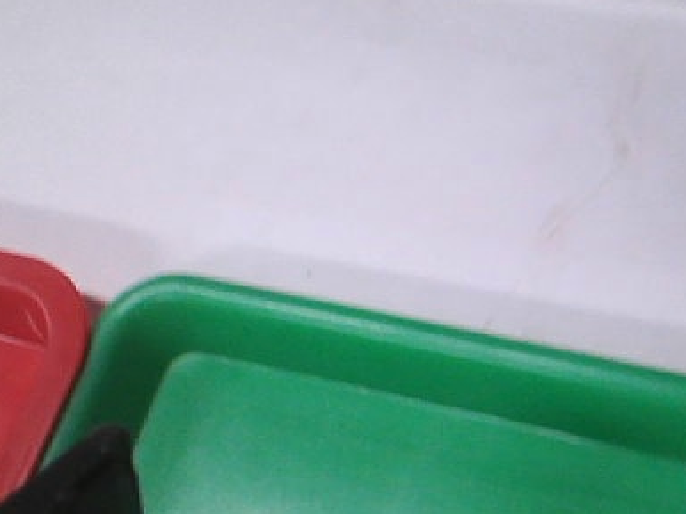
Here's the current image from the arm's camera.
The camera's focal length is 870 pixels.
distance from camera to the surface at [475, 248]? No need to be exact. Approximately 33 cm.
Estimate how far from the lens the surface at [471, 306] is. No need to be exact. Estimated at 32 cm.
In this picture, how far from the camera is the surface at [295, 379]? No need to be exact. 32 cm from the camera.
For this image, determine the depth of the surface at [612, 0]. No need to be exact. Depth: 37 cm.
